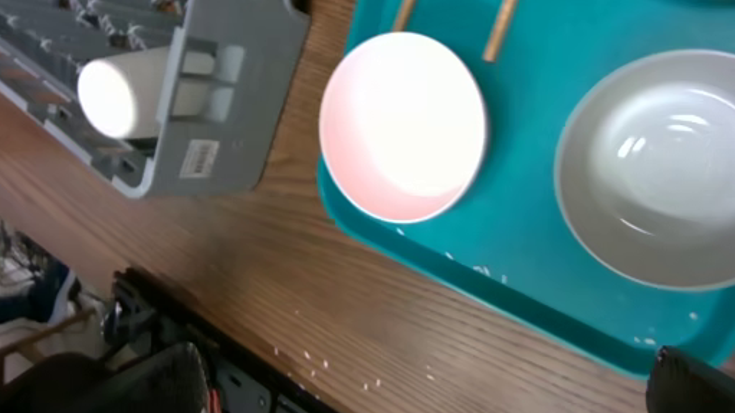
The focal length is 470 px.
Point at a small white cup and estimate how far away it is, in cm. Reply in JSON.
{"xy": [121, 78], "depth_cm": 32.1}
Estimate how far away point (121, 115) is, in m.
0.329
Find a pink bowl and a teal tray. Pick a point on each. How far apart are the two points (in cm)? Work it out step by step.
Pink bowl: pixel (403, 124), depth ≈ 32.4 cm
Teal tray: pixel (597, 19), depth ≈ 27.9 cm
Difference across the image ≈ 13.1 cm
Depth difference = 32.4 − 27.9 = 4.5 cm
Distance = √(difference across the image² + depth difference²) = √(13.1² + 4.5²) = 13.9 cm
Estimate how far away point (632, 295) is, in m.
0.293
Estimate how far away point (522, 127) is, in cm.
30.9
